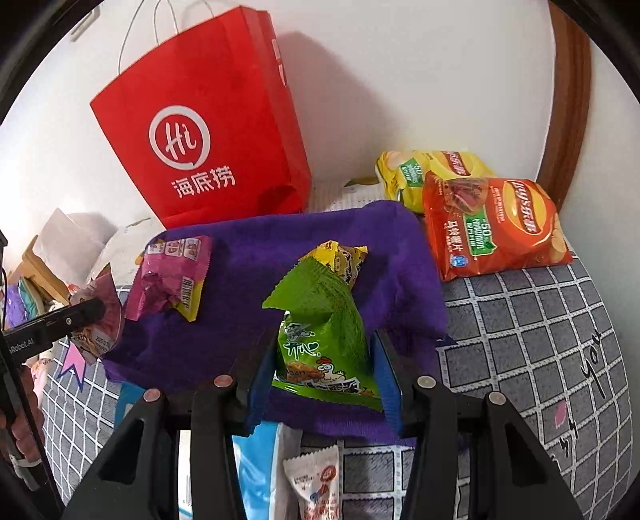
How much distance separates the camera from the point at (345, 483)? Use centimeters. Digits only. 12.9
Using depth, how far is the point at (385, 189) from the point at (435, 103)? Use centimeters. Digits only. 16.6
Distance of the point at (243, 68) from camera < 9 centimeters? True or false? False.
